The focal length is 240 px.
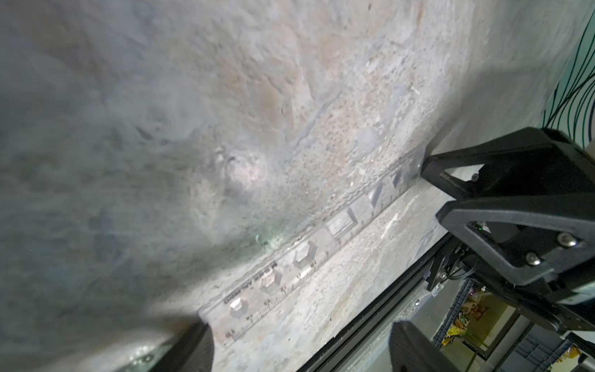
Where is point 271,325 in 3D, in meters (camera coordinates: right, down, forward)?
(-0.014, 0.070, 0.126)

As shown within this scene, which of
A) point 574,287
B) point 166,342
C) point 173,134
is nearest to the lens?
point 173,134

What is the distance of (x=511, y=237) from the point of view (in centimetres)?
16.1

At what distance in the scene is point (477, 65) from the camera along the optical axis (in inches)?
6.72

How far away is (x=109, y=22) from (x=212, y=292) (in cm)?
8.1

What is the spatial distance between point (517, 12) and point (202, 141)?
248 mm

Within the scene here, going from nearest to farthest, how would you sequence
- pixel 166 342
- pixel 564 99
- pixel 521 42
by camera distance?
pixel 166 342, pixel 521 42, pixel 564 99

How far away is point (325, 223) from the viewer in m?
0.124

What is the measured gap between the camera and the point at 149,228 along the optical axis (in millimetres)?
68

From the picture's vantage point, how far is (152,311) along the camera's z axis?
0.078m

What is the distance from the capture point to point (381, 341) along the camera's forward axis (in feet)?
0.923

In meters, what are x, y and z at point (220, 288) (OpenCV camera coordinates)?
(-0.031, 0.038, 0.094)

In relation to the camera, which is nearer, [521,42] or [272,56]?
[272,56]

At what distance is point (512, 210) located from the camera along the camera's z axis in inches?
5.31

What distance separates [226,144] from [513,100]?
0.337 metres

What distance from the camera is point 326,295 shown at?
15.5 centimetres

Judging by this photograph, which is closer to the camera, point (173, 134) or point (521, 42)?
point (173, 134)

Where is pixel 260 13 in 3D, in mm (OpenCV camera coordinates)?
(-10, -43, 67)

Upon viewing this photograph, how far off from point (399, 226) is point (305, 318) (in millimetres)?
101

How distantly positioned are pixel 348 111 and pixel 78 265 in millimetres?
101

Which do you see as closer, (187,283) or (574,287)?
(187,283)

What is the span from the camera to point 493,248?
153 mm
